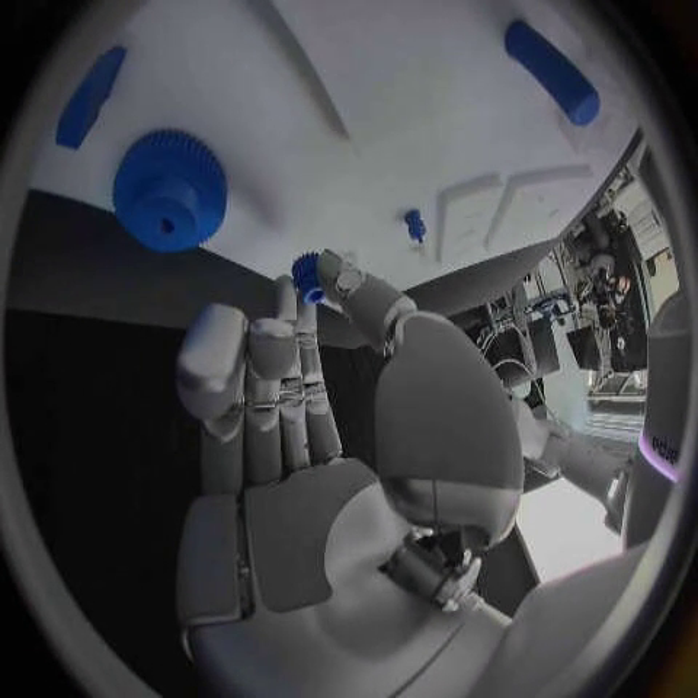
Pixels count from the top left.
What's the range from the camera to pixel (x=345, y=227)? Roughly 14.0 cm.
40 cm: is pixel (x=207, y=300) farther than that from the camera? No.
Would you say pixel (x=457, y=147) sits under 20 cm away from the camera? Yes.
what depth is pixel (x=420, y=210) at Roughly 13.4 cm.
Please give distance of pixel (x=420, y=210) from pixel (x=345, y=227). Roughly 6.2 cm.
